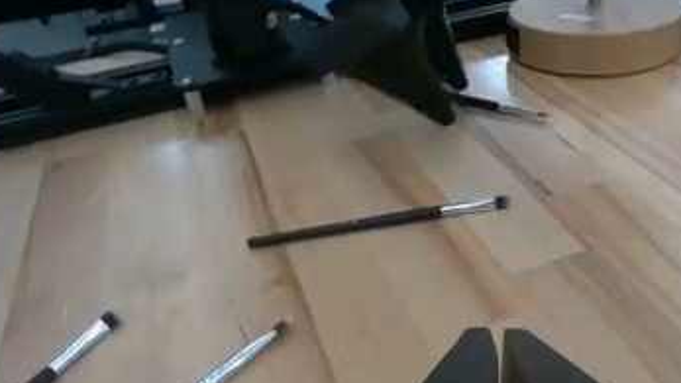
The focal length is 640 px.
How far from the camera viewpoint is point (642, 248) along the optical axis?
288 mm

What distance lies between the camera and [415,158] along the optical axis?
40.2 cm

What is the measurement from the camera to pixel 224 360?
0.914ft

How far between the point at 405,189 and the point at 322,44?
0.303 feet

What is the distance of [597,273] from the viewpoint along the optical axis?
0.279 metres

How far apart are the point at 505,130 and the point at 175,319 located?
0.769 feet

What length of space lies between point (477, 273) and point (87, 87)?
0.358 meters

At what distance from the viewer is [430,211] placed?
0.343 metres

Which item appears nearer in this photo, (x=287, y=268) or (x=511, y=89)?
(x=287, y=268)

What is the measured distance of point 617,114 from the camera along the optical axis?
406 mm

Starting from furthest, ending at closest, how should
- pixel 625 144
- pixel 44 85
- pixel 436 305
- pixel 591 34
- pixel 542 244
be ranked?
pixel 44 85 → pixel 591 34 → pixel 625 144 → pixel 542 244 → pixel 436 305

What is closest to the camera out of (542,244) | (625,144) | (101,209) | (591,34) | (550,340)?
(550,340)

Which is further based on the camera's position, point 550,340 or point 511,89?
point 511,89

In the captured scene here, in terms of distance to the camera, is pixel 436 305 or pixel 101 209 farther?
pixel 101 209

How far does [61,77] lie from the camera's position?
514mm

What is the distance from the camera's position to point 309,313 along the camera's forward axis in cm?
29.5

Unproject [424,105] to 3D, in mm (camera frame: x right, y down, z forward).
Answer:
(56, -55, 415)

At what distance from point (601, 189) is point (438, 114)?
123 millimetres

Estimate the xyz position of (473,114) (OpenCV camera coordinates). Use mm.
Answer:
(94, -53, 441)

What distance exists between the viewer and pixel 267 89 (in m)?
0.537

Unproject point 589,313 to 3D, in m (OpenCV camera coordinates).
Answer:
(0.107, 0.052, 0.260)

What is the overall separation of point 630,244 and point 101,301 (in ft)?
0.859

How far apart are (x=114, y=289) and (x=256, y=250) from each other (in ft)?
0.234
